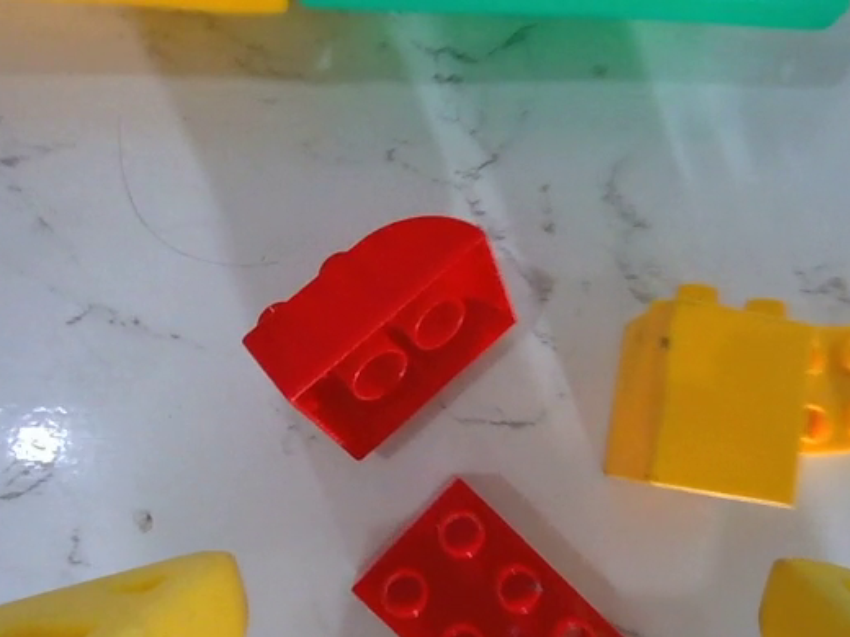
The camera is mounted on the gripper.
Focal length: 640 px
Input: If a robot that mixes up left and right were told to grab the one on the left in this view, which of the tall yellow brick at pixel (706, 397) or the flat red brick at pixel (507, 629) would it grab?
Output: the tall yellow brick
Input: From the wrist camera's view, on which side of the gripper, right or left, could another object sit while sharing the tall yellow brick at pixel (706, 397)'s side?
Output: right
